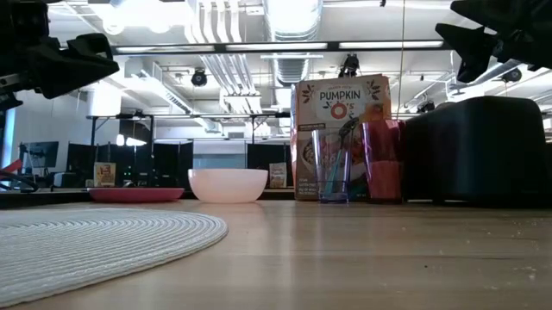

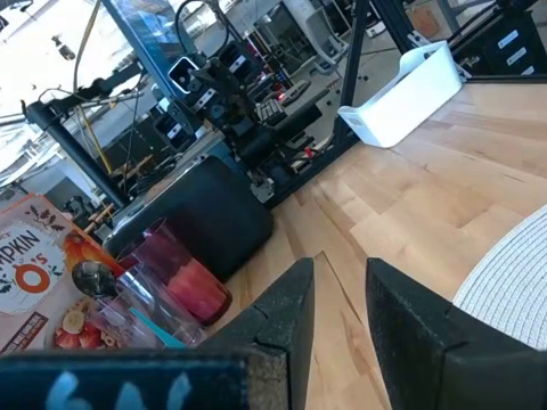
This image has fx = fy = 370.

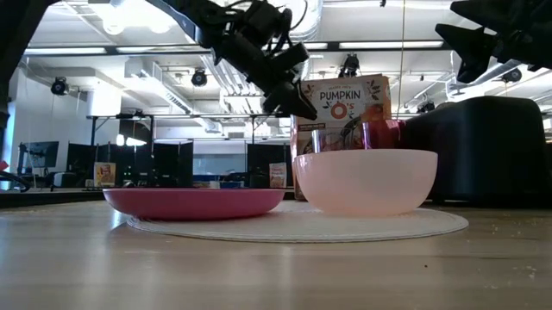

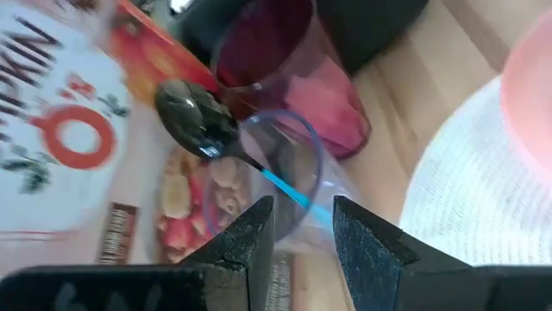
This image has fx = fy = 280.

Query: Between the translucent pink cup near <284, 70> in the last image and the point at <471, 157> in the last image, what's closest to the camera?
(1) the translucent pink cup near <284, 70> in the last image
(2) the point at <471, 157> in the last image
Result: 1
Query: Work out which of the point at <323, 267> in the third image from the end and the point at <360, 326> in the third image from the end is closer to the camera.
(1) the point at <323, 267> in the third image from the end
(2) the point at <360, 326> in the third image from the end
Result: 2
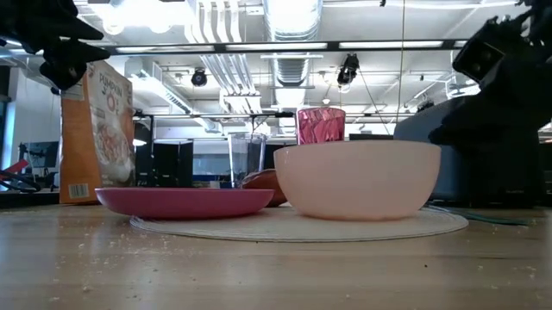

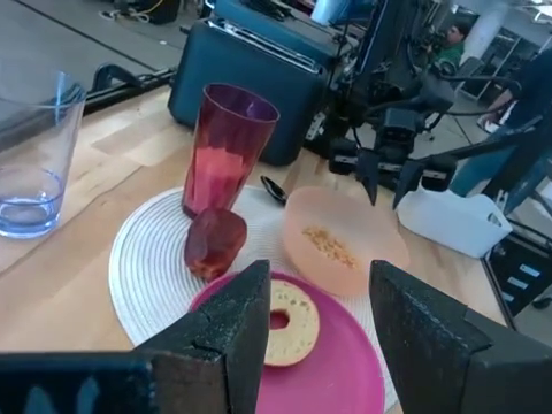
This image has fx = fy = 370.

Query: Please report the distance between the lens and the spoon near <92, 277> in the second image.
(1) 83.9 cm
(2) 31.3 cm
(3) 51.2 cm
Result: 3
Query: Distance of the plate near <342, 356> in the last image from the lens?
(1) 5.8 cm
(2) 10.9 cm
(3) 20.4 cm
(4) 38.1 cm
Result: 4
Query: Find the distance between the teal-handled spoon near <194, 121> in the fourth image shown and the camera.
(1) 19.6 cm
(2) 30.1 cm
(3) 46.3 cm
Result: 1
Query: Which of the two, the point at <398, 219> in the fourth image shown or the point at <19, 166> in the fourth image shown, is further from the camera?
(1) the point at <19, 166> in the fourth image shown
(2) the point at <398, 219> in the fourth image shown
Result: 2
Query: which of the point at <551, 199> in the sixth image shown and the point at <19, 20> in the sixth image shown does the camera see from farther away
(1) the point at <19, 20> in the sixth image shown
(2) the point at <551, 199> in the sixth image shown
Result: 2
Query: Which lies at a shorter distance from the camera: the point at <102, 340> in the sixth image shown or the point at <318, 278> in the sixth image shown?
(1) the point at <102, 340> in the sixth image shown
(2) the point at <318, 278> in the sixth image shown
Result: 1
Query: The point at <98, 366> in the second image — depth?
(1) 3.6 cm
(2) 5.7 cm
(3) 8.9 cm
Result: 1
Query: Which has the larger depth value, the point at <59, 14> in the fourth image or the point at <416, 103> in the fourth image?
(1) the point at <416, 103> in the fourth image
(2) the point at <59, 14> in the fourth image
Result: 1
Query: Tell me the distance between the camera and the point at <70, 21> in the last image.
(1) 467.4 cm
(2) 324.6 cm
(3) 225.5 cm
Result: 2
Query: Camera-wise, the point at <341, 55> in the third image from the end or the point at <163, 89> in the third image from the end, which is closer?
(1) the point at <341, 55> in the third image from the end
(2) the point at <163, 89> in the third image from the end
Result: 2
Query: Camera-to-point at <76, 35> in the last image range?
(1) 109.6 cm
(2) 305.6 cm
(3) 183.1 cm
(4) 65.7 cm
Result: 2
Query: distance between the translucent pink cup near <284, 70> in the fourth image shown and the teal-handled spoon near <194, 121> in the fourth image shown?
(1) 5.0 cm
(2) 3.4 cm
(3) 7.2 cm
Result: 3
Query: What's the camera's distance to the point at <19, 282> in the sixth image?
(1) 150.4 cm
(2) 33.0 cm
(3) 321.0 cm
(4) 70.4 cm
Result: 2
